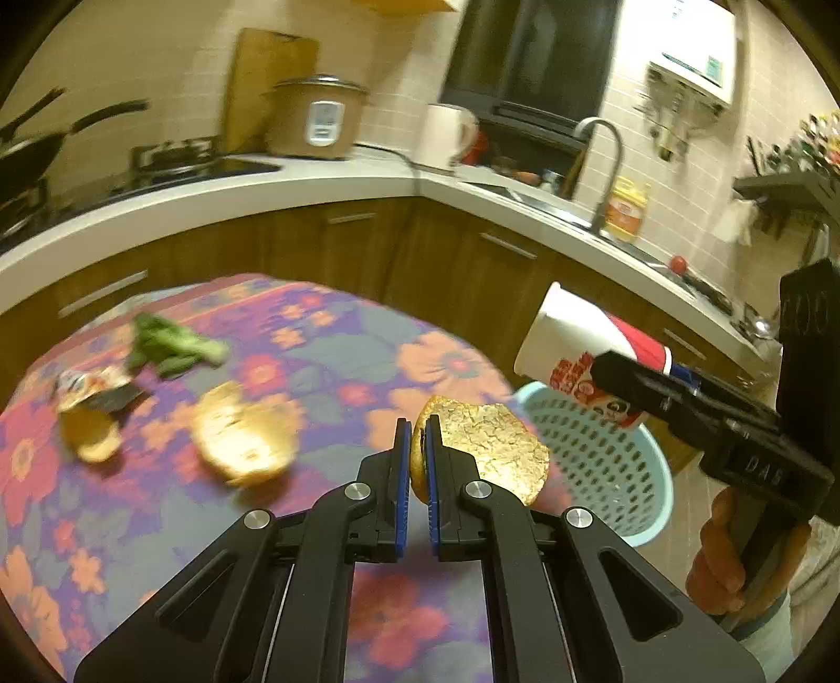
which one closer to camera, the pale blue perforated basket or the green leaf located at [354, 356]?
The green leaf.
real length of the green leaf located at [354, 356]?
96 millimeters.
